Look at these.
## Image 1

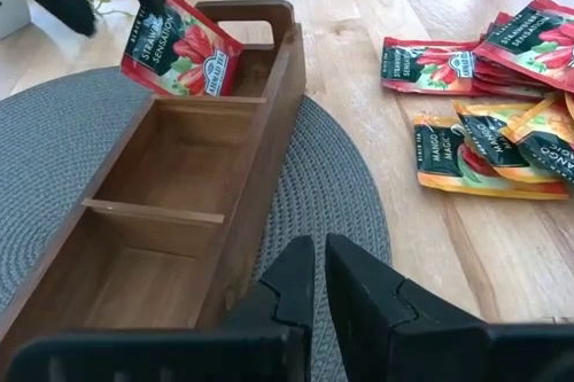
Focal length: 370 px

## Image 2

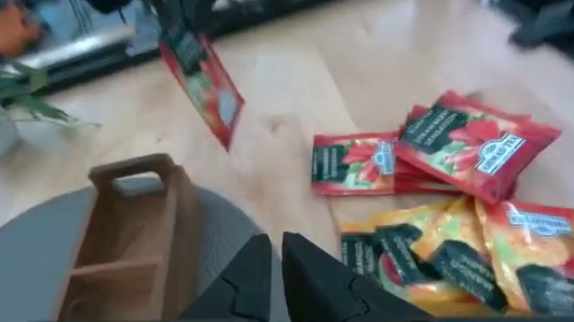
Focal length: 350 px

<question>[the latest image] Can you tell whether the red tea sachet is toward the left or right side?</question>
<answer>right</answer>
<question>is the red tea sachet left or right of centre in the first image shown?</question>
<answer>left</answer>
